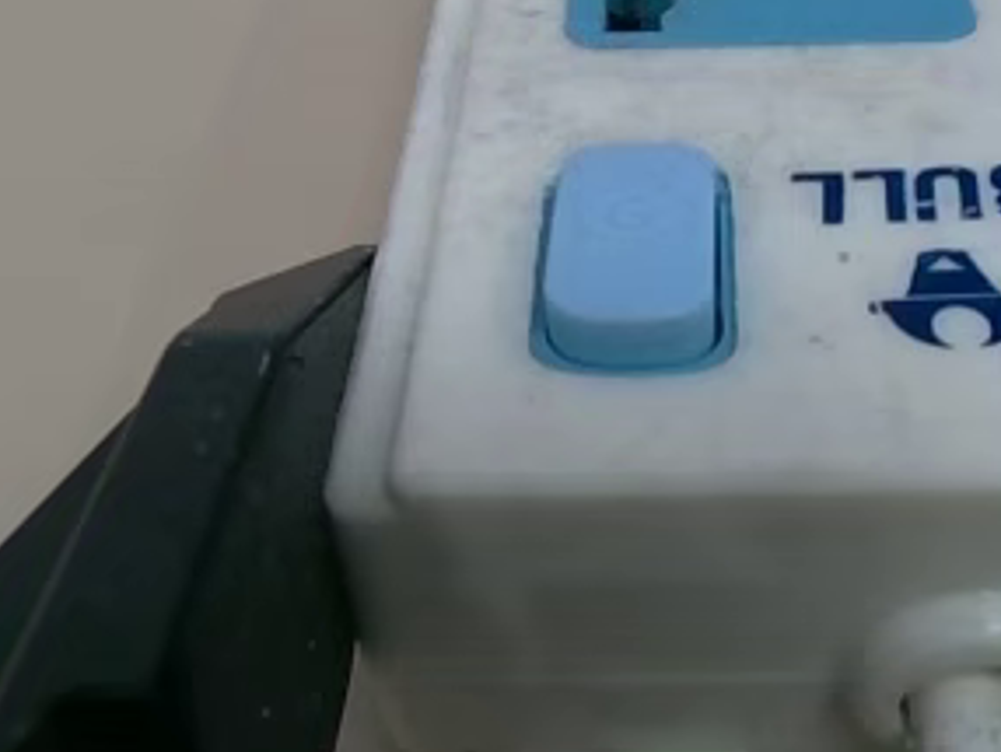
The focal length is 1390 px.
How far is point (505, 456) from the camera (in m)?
0.076
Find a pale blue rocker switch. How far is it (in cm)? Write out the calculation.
Pixel: (638, 250)
Endpoints: (540, 258), (729, 258)
Apparent span = 729 - 540 = 189 px
Physical span: about 1.1 cm
Distance = focal length * physical span / apparent span = 1390 * 1.1 / 189 = 8.1 cm
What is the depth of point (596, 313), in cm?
8.0
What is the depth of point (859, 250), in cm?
8.8
